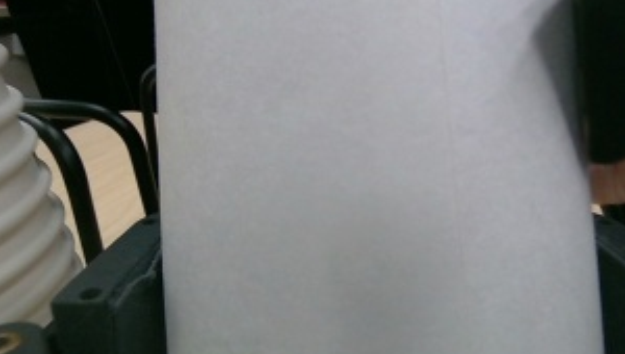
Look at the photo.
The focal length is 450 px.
Measured from the camera, the surface at column 128, row 55 is 133.3 cm away.
From the viewpoint of this photo, the surface at column 182, row 82 is 6.5 cm away.
Between the surface at column 13, row 192 and the surface at column 486, row 161, the nearer to the camera turns out to be the surface at column 486, row 161.
